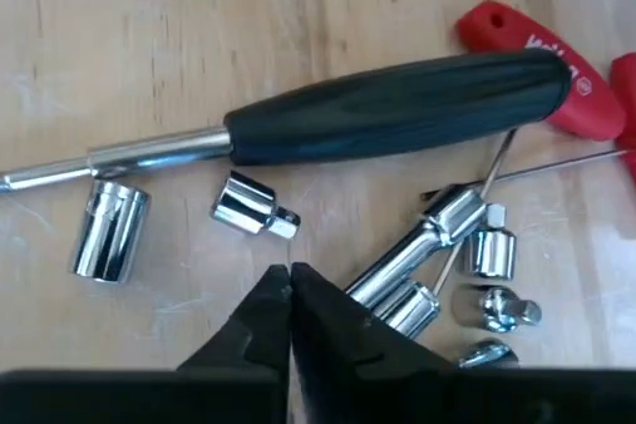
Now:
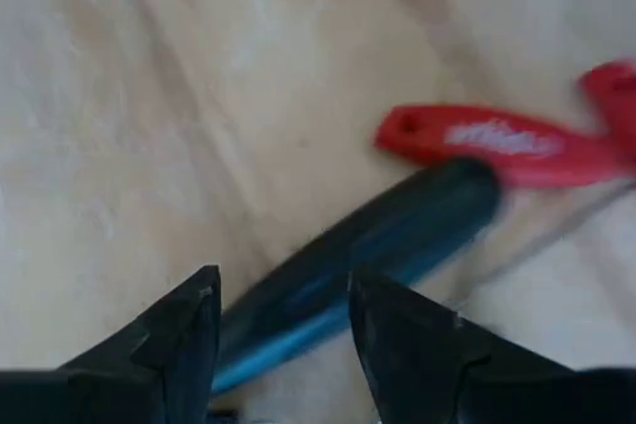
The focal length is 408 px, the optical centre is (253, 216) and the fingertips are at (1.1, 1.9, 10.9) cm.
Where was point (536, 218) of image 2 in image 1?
[547, 151]
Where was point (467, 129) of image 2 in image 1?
[539, 43]
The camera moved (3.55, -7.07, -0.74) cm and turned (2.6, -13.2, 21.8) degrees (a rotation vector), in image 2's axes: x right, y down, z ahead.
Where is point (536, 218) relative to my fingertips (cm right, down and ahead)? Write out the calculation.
Same point in image 1: (547, 151)
Lens distortion: small
Corrected for the turn = (547, 151) rotated by (-2.6, 13.2, -21.8) degrees = (657, 12)
Parallax in y = 12 - 218 = -206 px
Pixels from centre = 12 - 216 = -204 px
Depth = (focal length * move down - pixels from centre * move ahead) / parallax = (408 * (-7.07) - (-204) * (-0.74)) / (-206) = (-2884.56 - 150.96) / (-206) = -3035.52 / (-206) = 14.7 cm
Right of the camera = (x - centre x) * depth / focal length = (536 - 253) * 14.7 / 408 = 10.2 cm
Down from the camera = (y - centre y) * depth / focal length = (218 - 216) * 14.7 / 408 = 0.1 cm
From the fingertips = (right, down, depth) - fingertips = (10.2, 0.1, 14.7) - (1.1, 1.9, 10.9) = (9.1, -1.8, 3.8) cm
Between the fingers? no
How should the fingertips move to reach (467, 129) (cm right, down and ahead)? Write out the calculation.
Same point in image 1: (539, 43)
Lens distortion: small
Corrected for the turn = (539, 43) rotated by (-2.6, 13.2, -21.8) degrees = (590, -94)
Parallax in y = -94 - 129 = -223 px
Pixels from centre = -94 - 216 = -310 px
Depth = (focal length * move down - pixels from centre * move ahead) / parallax = (408 * (-7.07) - (-310) * (-0.74)) / (-223) = (-2884.56 - 229.4) / (-223) = -3113.96 / (-223) = 14.0 cm
Right of the camera = (x - centre x) * depth / focal length = (467 - 253) * 14.0 / 408 = 7.3 cm
Down from the camera = (y - centre y) * depth / focal length = (129 - 216) * 14.0 / 408 = -3.0 cm
From the fingertips = (right, down, depth) - fingertips = (7.3, -3.0, 14.0) - (1.1, 1.9, 10.9) = (6.2, -4.9, 3.1) cm
Between the fingers? no
